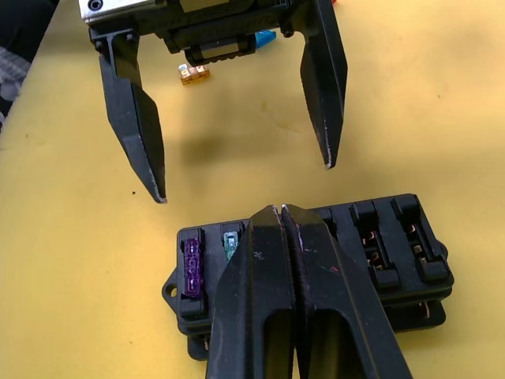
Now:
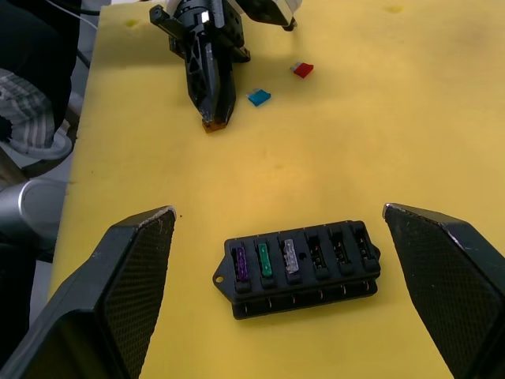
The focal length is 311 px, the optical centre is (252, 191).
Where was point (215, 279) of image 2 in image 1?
[170, 292]
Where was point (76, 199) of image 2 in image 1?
[0, 171]
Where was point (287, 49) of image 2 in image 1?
out of view
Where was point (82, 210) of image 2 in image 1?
[4, 185]
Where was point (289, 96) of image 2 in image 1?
hidden
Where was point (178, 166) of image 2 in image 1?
hidden
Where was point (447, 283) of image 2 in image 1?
on the gripper
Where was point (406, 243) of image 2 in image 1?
on the gripper
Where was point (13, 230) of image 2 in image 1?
out of view
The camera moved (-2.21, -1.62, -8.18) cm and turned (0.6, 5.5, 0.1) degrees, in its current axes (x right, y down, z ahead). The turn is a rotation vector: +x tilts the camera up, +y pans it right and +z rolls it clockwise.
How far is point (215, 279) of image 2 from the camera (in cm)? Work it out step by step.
Match in image 1: (170, 292)
Lens distortion: small
Without the rotation = (170, 292) rotated by (-0.6, -5.5, -0.1) degrees = (137, 299)
Disparity in x = 137 − 215 = -78 px
Pixels from centre = 137 − 252 = -115 px
Depth = (focal length × move right − pixels from centre × move ahead) / disparity = (311 × (-2.21) − (-115) × (-8.18)) / (-78) = (-687.31 − 940.7) / (-78) = -1628.01 / (-78) = 20.9 cm
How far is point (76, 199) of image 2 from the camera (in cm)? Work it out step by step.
Match in image 1: (0, 171)
Lens distortion: small
Without the rotation = (0, 171) rotated by (-0.6, -5.5, -0.1) degrees = (-54, 173)
Disparity in x = -54 − 76 = -130 px
Pixels from centre = -54 − 252 = -306 px
Depth = (focal length × move right − pixels from centre × move ahead) / disparity = (311 × (-2.21) − (-306) × (-8.18)) / (-130) = (-687.31 − 2503.08) / (-130) = -3190.39 / (-130) = 24.5 cm
